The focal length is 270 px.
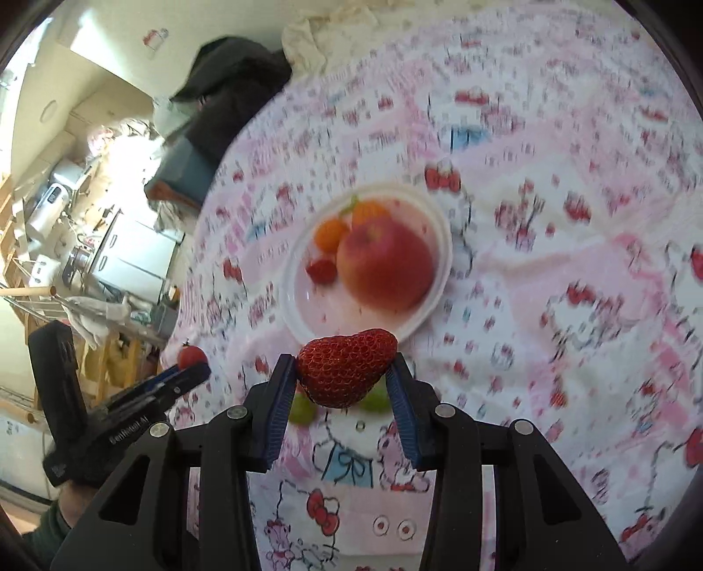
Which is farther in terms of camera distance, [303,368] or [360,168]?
[360,168]

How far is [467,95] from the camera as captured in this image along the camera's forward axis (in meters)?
0.265

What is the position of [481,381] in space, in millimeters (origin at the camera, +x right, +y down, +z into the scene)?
(103, 66, 171)

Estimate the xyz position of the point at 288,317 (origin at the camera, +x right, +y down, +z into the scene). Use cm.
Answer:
(-5.7, 2.8, 29.6)

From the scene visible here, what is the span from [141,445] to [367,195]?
1.019 feet

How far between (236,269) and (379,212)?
0.242 meters

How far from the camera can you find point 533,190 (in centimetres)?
18.7

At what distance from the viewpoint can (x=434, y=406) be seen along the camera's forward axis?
82 mm

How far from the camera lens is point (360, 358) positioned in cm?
11.0

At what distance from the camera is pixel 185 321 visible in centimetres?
45.5

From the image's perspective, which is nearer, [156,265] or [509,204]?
[509,204]

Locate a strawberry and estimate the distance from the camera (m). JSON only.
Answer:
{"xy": [346, 366], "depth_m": 0.110}

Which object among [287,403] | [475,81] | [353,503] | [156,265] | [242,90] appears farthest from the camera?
[156,265]

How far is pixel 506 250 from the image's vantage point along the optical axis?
0.201 m

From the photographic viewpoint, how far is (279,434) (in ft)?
0.265

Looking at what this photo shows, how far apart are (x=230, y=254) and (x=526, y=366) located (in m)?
0.417

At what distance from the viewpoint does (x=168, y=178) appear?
0.489 meters

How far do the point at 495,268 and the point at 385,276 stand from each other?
0.097 metres
